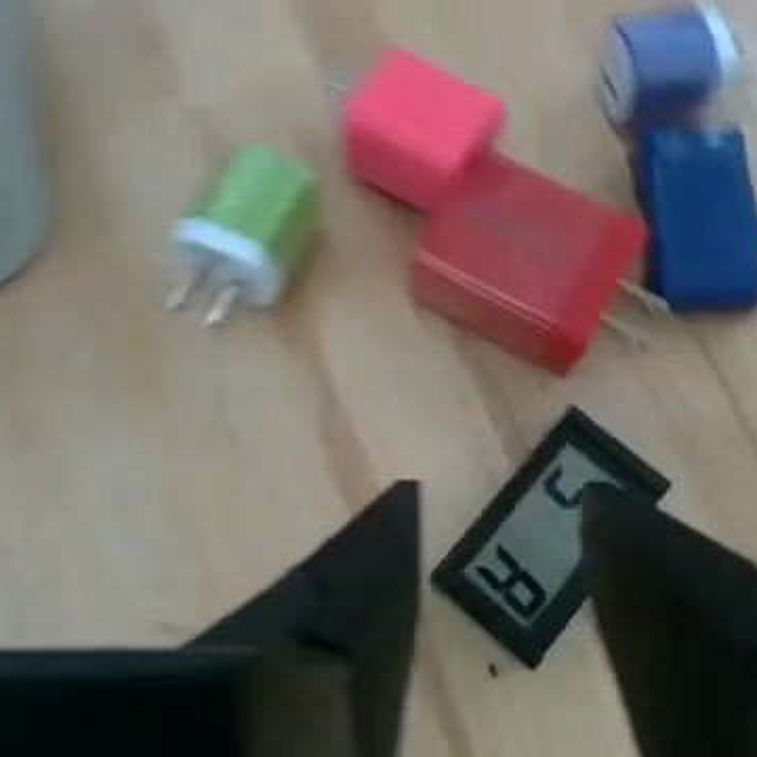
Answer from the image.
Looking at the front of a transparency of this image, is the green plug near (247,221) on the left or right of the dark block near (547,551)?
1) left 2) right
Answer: 1) left
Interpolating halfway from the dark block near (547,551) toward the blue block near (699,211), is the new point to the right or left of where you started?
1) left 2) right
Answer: 2) right
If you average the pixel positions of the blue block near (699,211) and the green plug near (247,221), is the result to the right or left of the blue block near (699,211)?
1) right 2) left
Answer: 2) left
